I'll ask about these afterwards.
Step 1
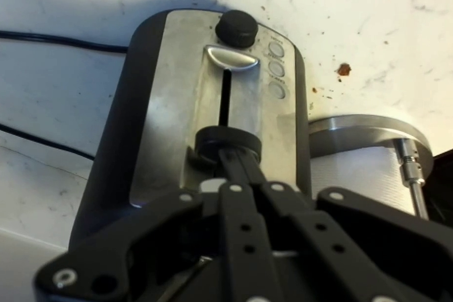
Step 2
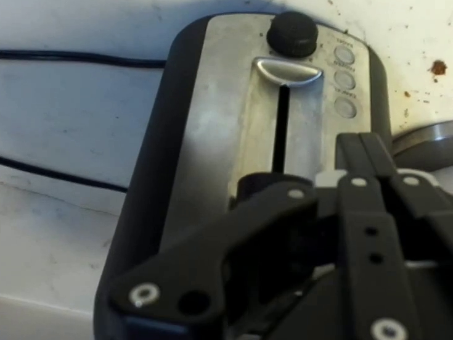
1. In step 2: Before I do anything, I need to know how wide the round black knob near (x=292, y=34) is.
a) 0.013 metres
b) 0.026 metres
b
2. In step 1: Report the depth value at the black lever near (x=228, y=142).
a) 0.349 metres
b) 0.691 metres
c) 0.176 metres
c
